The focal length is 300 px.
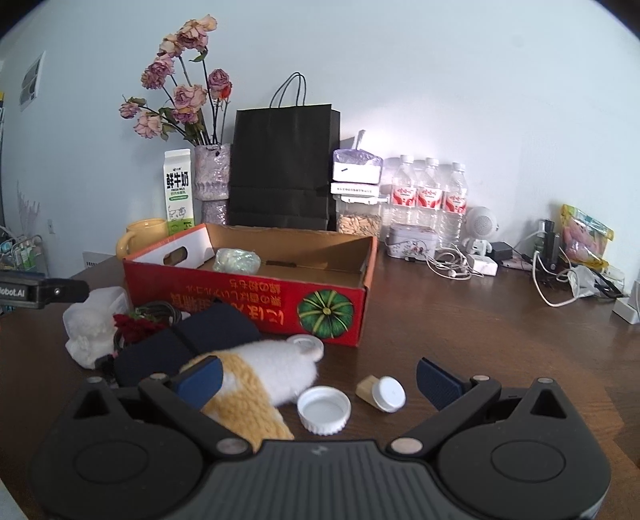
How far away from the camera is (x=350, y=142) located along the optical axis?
0.69 m

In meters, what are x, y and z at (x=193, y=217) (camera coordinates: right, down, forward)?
(-0.337, -0.188, 0.718)

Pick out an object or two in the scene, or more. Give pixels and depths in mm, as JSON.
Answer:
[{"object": "red cardboard box", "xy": [248, 296], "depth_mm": 321}, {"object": "white-and-orange plush toy", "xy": [260, 376], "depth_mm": 201}, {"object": "tin", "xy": [412, 240], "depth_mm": 612}, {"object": "white lid", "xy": [324, 410], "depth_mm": 222}, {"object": "dark blue pouch", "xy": [188, 340], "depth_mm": 242}, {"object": "small capped bottle", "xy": [382, 392], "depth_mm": 233}]

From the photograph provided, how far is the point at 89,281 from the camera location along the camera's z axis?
0.45 metres

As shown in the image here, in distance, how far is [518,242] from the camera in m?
0.67

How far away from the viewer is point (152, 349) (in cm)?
22.5

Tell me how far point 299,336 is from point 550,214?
2.465ft

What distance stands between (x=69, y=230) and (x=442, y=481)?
67.73 inches

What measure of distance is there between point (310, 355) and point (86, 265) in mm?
1438

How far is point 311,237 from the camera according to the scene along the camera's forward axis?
0.52m

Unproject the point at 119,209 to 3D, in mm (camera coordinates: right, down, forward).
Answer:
(-804, -314, 962)

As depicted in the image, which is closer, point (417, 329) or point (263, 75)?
point (417, 329)

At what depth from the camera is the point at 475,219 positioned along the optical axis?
62.9cm

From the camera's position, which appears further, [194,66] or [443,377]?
[194,66]

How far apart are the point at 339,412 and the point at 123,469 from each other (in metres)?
0.20

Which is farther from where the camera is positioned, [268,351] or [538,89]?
[538,89]

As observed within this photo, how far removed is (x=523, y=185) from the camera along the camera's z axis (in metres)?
0.61

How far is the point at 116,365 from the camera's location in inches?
8.00
